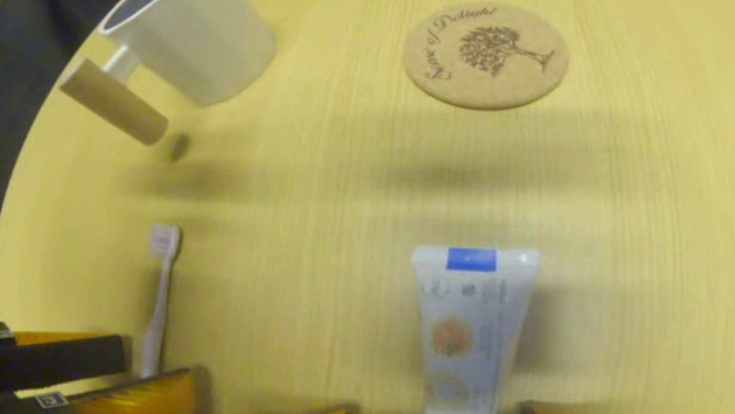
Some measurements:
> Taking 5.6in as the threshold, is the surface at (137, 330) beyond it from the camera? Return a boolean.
true
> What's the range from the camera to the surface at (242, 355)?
16.1cm
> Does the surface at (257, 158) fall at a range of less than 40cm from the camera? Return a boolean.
true
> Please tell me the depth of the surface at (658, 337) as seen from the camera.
11.0cm
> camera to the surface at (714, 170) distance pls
12.1cm
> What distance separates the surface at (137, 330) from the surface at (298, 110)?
17.4cm
